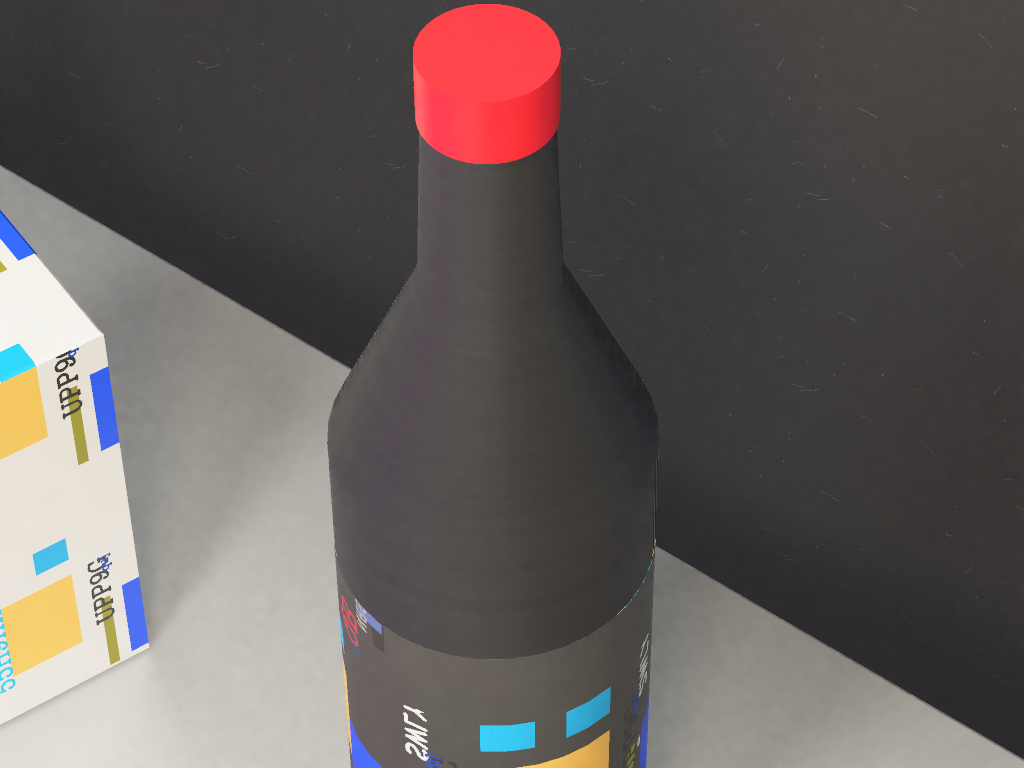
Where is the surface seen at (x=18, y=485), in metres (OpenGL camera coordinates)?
(-0.130, -0.027, -0.849)

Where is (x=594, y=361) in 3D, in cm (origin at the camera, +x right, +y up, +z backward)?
(1.8, 0.5, -70.6)

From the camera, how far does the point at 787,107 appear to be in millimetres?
1005

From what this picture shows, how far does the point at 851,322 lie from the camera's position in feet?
3.444

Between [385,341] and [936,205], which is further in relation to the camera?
[936,205]

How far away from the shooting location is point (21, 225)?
3.436 feet

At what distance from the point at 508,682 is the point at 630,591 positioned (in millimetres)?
35

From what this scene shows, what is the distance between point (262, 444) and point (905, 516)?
24.0 cm

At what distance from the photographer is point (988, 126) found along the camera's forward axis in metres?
0.953

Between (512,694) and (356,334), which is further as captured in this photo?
(356,334)

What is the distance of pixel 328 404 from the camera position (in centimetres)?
99.3

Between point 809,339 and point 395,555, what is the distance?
37.5 cm

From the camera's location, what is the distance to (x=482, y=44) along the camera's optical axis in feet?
2.140

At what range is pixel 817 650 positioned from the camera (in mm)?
926

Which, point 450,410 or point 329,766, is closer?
point 450,410

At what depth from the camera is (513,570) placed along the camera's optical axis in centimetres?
71.3

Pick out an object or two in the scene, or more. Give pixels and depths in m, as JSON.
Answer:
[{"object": "bottle", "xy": [493, 452], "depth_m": 0.699}]

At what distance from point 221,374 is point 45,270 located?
0.529 ft
